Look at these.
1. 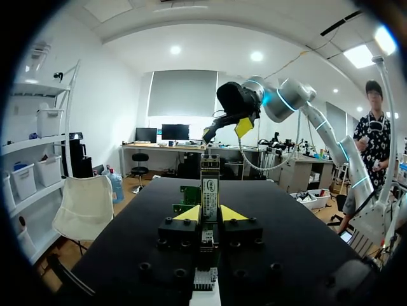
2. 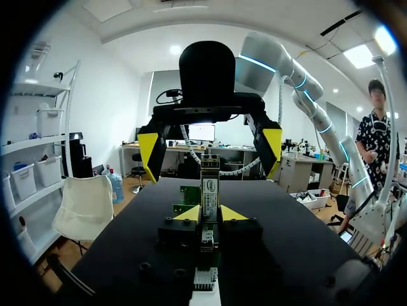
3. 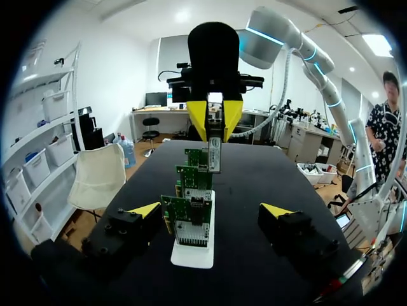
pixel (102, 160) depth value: 0.88 m.
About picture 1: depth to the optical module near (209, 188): 0.11 m.
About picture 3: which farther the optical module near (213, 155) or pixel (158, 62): Pixel (158, 62).
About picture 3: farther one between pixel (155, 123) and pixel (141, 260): Pixel (155, 123).
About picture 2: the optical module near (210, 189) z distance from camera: 0.11 m.
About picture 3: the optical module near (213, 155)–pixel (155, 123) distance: 2.35 m.
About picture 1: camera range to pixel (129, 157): 2.68 m.
